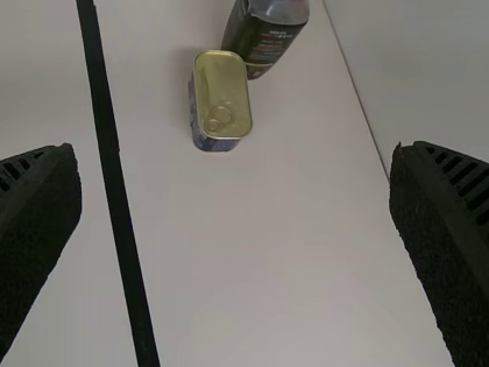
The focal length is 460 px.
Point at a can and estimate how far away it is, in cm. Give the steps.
Pixel: (217, 86)
Opposite edges: (212, 50), (224, 151)
Span in the image = sqrt((224 - 212)^2 + (151 - 50)^2) = 102 px
True span: about 10.7 cm
Depth = focal length * true span / span in the image = 460 * 10.7 / 102 = 48.3 cm
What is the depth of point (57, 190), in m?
0.102
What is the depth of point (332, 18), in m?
0.629
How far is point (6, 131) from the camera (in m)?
0.431
